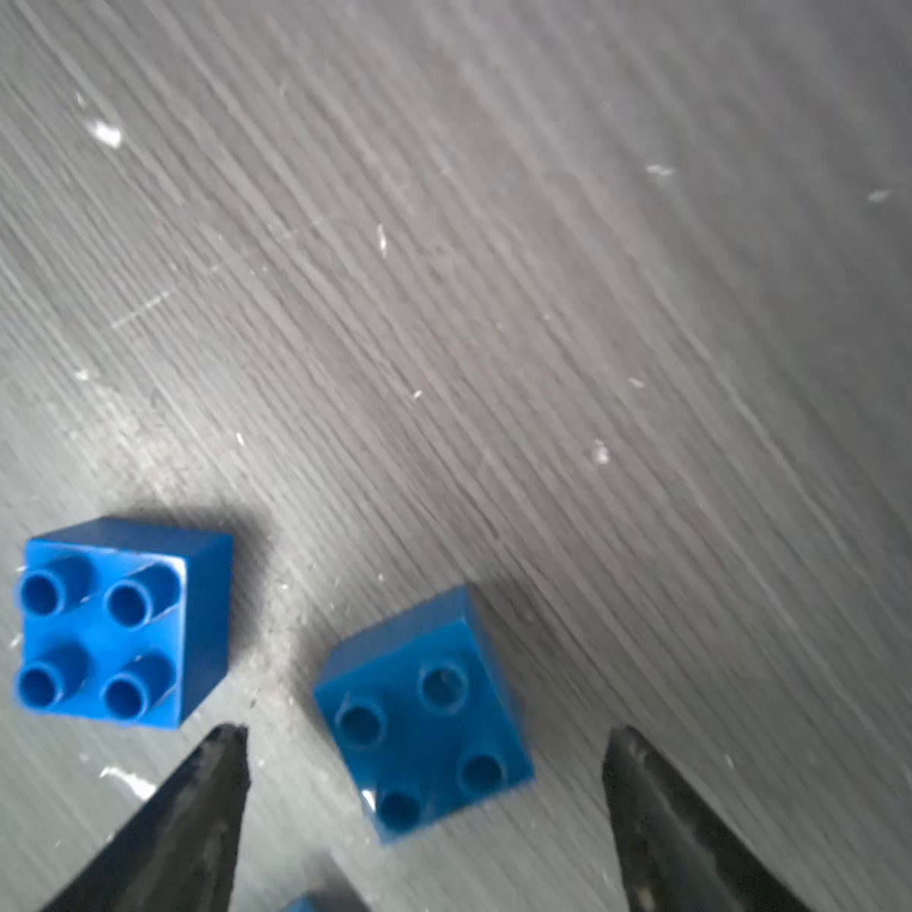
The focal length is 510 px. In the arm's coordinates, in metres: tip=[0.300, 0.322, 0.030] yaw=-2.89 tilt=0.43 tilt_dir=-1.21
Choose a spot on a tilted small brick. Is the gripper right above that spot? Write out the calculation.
Tilted small brick: pixel (426, 712)
Going straight down, the gripper lands at: (453, 749)
Offset right in the picture ≈ -0.004 m
Offset up in the picture ≈ 0.010 m
Picture right, in the arm's axes = (cos(yaw), sin(yaw)) = (cos(-2.89), sin(-2.89)) = (-0.969, -0.249)
Picture up, in the arm's axes = (-sin(yaw), cos(yaw)) = (0.249, -0.969)
Move = offset right × picture right + offset up × picture up = -0.004 × (-0.969, -0.249) + 0.010 × (0.249, -0.969) = (0.006, -0.009) m
New position = tip + move = (0.300, 0.322) + (0.006, -0.009) = (0.306, 0.313) m
Length of the move = √(0.006² + (-0.009)²) = 0.011 m
Lined up (within 0.02 m)? 0.011 < 0.02, so yes
